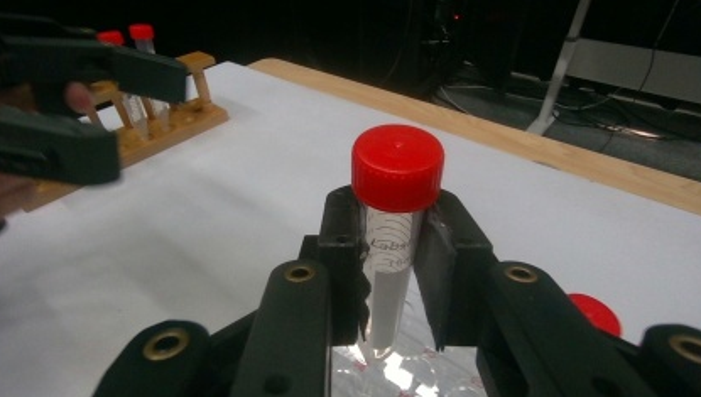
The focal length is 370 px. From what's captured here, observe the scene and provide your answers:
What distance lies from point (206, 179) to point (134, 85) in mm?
193

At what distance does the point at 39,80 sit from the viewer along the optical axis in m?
0.182

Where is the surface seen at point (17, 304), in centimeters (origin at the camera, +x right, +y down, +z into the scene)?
(-25.3, 8.1, 27.9)

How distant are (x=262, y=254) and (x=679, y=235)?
36.4 cm

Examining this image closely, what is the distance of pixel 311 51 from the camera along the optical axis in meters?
1.734

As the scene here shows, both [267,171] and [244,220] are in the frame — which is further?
[267,171]

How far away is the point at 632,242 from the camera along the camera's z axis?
314 millimetres

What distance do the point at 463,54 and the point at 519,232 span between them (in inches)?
78.50

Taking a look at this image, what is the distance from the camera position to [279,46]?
163.0 cm

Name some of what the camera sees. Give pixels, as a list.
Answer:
- clear red-capped tube (392,247)

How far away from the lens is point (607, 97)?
5.891ft

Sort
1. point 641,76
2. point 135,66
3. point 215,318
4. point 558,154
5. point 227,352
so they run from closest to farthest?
point 227,352
point 135,66
point 215,318
point 558,154
point 641,76

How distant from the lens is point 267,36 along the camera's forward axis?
155.6 cm

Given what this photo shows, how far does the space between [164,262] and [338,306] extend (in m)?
0.281

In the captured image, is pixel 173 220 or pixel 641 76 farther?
pixel 641 76

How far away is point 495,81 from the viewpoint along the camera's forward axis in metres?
1.683

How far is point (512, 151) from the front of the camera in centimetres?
45.8

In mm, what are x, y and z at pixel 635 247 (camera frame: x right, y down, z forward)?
(243, 42, 309)
